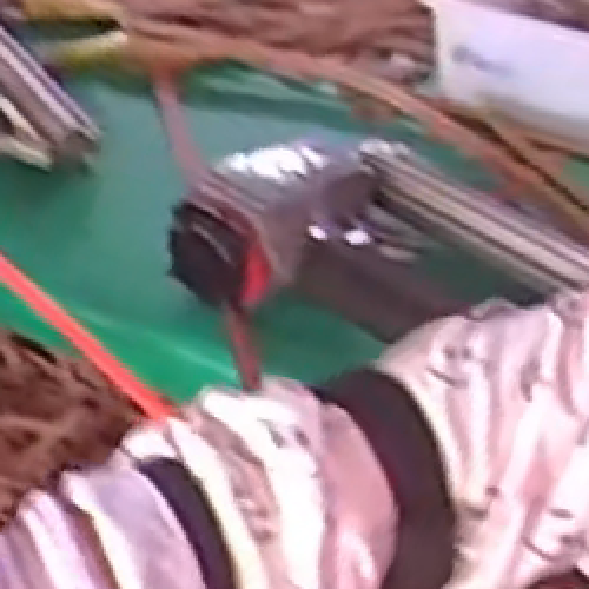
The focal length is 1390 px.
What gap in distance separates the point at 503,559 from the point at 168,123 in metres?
0.52

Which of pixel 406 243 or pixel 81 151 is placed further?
pixel 81 151

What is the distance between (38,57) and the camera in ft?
2.92

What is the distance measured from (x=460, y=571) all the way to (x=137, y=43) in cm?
60.4

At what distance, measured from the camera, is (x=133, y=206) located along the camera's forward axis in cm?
77.3

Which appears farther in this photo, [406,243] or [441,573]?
[406,243]

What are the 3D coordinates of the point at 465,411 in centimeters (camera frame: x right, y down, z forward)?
(4.8, 3.3, 39.0)

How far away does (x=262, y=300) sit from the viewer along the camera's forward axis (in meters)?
0.69

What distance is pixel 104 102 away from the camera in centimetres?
85.9

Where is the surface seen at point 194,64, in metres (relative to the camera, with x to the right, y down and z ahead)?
(-0.065, -0.148, 0.914)

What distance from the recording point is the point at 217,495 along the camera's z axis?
35.6cm

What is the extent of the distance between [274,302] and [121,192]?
139 mm

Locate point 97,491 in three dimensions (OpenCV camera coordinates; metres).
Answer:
(-0.051, 0.051, 0.358)

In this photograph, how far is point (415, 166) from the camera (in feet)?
2.56

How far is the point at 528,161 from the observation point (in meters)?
0.84

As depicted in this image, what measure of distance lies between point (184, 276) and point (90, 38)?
275mm

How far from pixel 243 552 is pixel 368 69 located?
58.9cm

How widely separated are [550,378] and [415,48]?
576 millimetres

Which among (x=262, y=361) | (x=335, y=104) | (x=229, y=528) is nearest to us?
(x=229, y=528)

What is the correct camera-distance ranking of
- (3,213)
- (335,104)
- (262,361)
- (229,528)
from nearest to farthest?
(229,528)
(262,361)
(3,213)
(335,104)

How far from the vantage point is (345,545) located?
1.190ft

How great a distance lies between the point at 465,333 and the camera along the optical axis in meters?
0.41

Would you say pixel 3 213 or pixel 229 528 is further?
pixel 3 213
